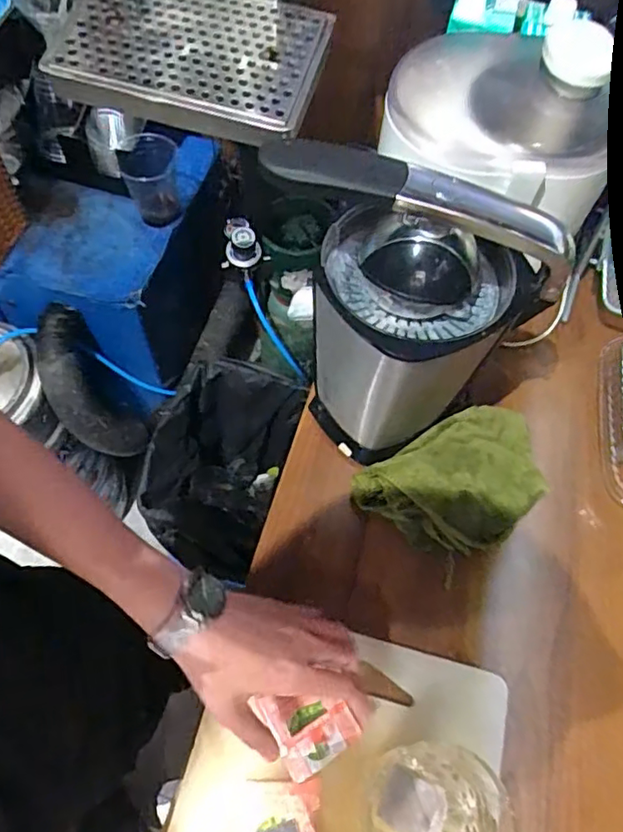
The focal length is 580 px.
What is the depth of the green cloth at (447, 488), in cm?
58.7
